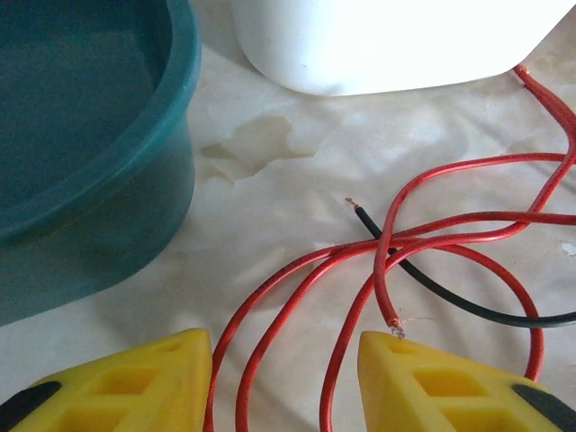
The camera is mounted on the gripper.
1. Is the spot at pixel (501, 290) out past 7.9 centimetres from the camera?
Yes
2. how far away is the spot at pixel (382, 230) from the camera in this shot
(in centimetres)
The depth is 12.4 centimetres.
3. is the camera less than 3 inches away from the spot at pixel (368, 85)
No
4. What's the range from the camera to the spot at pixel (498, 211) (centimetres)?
It's roughly 12.8 centimetres from the lens.
